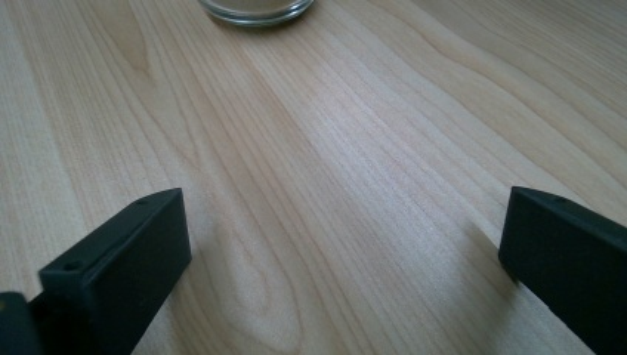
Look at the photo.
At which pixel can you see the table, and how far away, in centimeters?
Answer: (355, 148), 14.2cm
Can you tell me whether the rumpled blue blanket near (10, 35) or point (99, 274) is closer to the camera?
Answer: not in view
